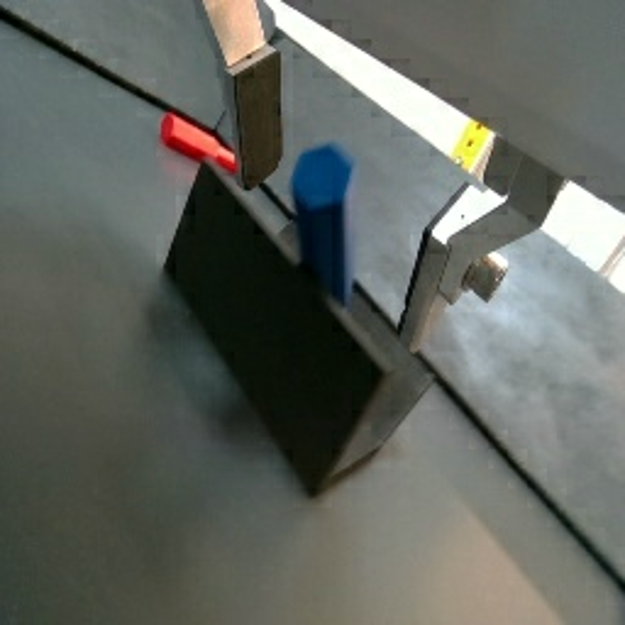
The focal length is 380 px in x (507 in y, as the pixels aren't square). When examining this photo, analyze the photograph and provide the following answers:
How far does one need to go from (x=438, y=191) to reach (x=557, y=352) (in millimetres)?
182

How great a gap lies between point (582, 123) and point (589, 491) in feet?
1.06

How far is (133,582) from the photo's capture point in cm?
8.9

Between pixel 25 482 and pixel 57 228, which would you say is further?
pixel 57 228

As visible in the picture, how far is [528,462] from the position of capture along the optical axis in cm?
31.0

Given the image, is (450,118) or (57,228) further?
(450,118)

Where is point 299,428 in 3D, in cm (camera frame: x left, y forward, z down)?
(0.2, 15.1, 3.4)

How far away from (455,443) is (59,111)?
32.8 cm

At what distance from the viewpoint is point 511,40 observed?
0.205 ft

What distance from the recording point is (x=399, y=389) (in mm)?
202

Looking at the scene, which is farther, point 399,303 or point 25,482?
point 399,303

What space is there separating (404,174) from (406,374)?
0.30 metres

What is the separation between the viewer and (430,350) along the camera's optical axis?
358 millimetres

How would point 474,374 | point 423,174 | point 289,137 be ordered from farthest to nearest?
point 289,137 > point 423,174 > point 474,374

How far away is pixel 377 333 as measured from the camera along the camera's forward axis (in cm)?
21.6

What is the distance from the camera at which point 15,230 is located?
15.0 cm

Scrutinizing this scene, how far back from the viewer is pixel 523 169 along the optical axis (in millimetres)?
86

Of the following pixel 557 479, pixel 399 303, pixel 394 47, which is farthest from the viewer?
pixel 399 303

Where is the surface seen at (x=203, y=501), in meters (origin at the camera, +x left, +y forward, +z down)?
(0.031, 0.116, 0.043)

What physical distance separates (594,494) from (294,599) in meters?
0.30

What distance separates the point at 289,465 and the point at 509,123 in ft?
0.39

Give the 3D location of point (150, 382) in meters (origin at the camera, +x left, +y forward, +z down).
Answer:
(0.056, 0.137, 0.018)

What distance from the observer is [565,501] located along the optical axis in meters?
0.30
